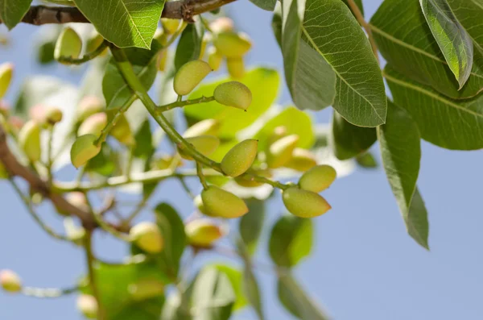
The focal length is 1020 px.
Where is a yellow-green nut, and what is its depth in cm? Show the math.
Position in the image: (304, 202)
Endpoints: (282, 196), (328, 209)
Size in pixels = sqrt((328 - 282)^2 + (209 - 196)^2) = 48 px
Physical size ≈ 2.1 cm
Depth = focal length * physical size / size in pixels = 1020 * 2.1 / 48 = 44.6 cm
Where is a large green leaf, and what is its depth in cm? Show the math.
Position in the image: (402, 160)
Endpoints: (392, 103), (419, 243)
Size in pixels = sqrt((419 - 392)^2 + (243 - 103)^2) = 143 px
Physical size ≈ 6.5 cm
Depth = focal length * physical size / size in pixels = 1020 * 6.5 / 143 = 46.4 cm
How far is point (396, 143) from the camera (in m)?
0.463
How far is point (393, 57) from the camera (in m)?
0.467
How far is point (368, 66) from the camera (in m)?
0.403
